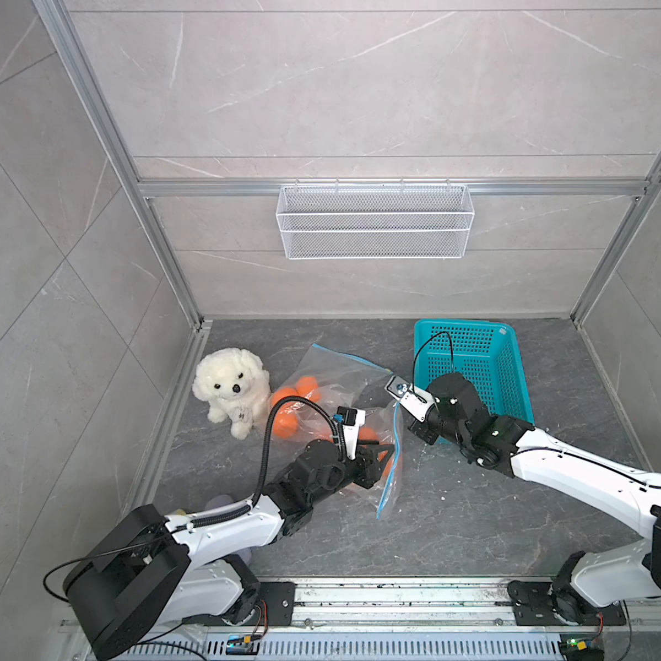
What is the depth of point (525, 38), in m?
0.730
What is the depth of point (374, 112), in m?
0.825
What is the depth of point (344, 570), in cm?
79.4
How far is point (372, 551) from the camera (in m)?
0.814
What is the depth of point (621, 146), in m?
0.884
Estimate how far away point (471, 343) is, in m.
1.111
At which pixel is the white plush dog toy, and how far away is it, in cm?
(234, 383), 86.1 cm
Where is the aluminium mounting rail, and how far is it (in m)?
(460, 605), 0.762 m
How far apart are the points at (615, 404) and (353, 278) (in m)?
0.802
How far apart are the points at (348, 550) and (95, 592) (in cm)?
48.4
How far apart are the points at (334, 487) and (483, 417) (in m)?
0.282
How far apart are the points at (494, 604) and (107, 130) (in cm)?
121.5
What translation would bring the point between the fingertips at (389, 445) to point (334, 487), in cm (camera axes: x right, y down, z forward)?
-10.2, 4.5, -11.6
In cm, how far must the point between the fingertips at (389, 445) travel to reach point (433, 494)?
18.0
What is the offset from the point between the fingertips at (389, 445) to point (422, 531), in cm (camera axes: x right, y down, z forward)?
7.0, 18.5, 2.3
